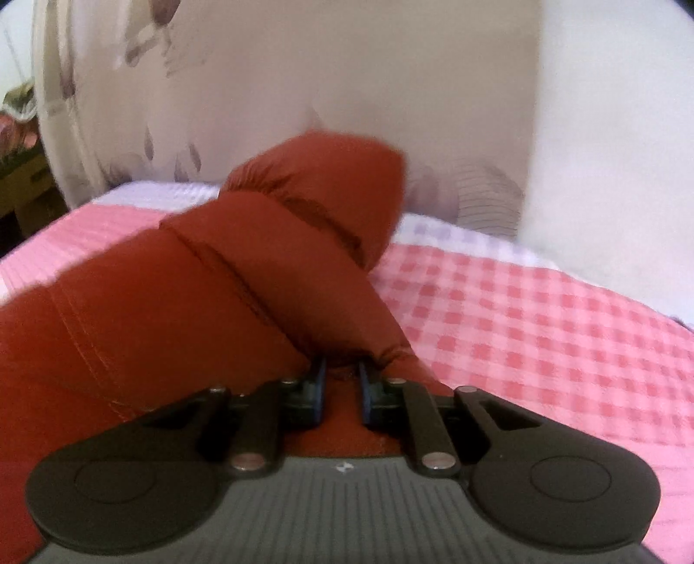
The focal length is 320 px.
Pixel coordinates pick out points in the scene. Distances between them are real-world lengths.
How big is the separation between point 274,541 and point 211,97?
0.511 m

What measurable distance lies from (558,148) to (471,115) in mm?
87

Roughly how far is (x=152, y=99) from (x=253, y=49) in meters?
0.323

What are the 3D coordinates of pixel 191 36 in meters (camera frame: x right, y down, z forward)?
(-0.210, -0.345, 0.309)

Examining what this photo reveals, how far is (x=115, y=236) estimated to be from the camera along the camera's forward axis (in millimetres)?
431

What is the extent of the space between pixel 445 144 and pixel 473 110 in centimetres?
4.6

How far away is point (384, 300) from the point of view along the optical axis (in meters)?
0.277

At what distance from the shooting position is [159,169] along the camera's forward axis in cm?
60.1

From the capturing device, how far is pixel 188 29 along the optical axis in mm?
299

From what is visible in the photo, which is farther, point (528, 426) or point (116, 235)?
point (116, 235)

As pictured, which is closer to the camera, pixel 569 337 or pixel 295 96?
pixel 569 337

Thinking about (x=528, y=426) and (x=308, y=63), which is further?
(x=308, y=63)

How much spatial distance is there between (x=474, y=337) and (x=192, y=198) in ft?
1.609

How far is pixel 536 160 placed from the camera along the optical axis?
0.810 feet

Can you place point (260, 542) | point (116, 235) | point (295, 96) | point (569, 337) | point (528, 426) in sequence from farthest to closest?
point (116, 235), point (295, 96), point (569, 337), point (528, 426), point (260, 542)

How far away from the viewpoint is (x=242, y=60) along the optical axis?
32.5 centimetres

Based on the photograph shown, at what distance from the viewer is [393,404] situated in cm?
8.8

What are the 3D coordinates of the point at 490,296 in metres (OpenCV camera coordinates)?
(0.127, 0.006, 0.265)

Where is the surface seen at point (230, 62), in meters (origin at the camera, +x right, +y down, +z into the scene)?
(-0.149, -0.297, 0.333)

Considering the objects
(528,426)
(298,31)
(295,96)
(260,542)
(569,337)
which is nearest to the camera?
(260,542)

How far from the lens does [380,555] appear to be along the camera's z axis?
33 mm

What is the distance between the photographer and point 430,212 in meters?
0.337

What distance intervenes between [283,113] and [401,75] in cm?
16.7
